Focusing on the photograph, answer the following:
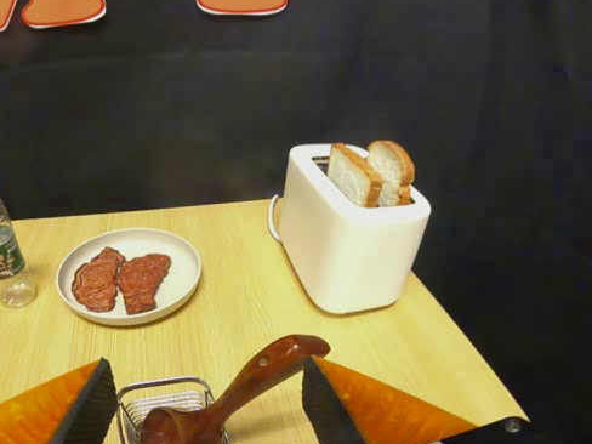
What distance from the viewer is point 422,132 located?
0.804 metres

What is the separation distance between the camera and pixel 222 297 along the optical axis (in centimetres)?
49.4

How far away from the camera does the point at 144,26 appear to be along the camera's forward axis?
0.530 m

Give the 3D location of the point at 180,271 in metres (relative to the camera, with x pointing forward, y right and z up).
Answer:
(0.522, -0.159, -0.080)

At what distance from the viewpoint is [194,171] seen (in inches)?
28.01

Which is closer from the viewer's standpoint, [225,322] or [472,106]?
[225,322]

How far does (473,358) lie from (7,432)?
0.471 meters

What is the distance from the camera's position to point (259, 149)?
2.377ft

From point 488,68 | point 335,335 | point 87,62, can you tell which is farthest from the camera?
point 488,68

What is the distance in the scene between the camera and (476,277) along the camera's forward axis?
877 millimetres

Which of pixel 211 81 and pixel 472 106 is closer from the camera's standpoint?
pixel 211 81

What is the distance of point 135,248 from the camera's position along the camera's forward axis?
0.552 m

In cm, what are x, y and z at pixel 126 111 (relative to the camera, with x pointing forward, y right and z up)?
(60.6, -29.0, 22.1)

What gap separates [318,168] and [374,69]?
1.168ft

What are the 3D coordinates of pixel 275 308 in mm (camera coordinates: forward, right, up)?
(485, -22, -125)

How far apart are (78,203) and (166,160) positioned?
0.209 metres

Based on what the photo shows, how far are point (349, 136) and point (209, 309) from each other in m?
0.485

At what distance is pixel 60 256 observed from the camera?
0.527 metres

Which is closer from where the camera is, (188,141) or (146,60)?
(146,60)

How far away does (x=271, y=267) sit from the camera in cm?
56.1

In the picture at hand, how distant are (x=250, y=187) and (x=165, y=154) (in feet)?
0.606

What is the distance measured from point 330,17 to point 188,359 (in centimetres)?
65.5

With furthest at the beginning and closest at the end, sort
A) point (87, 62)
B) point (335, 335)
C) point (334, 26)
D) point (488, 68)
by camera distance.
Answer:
point (488, 68) → point (334, 26) → point (87, 62) → point (335, 335)
